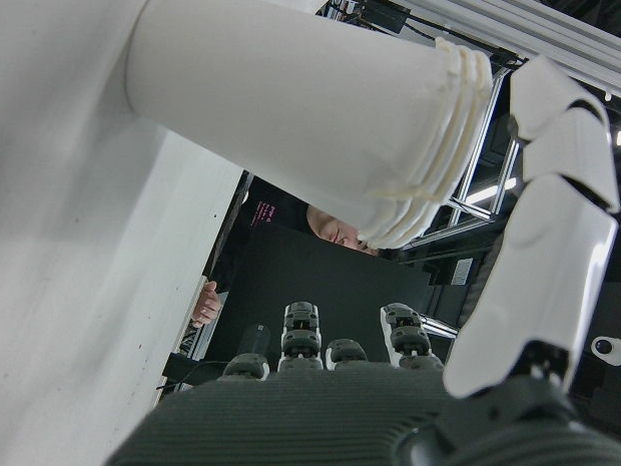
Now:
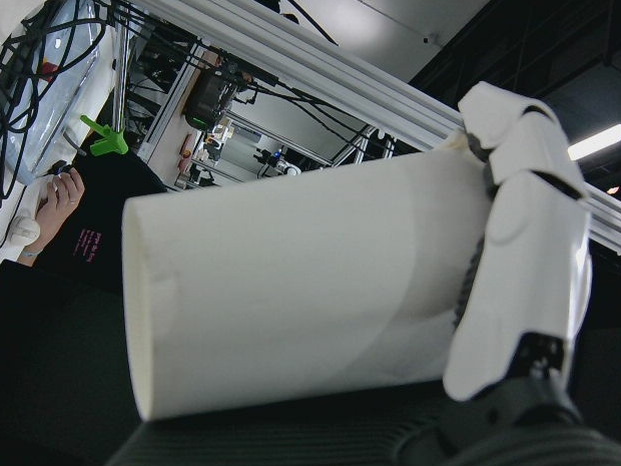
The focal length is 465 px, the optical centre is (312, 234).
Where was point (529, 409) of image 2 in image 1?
on the gripper
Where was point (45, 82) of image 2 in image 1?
hidden
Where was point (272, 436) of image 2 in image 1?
on the gripper
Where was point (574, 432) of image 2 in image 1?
on the gripper
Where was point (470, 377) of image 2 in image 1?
on the gripper
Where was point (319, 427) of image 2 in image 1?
on the gripper
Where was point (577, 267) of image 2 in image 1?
on the gripper
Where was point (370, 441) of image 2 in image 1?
on the gripper
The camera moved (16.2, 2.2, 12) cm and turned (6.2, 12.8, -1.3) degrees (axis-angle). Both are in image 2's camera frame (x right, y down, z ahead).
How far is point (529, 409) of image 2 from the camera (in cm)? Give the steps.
In image 1: it moves with the camera, so can't triangulate
Depth: about 7.1 cm
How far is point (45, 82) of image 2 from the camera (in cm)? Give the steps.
In image 1: hidden, so can't triangulate
Depth: about 64.1 cm
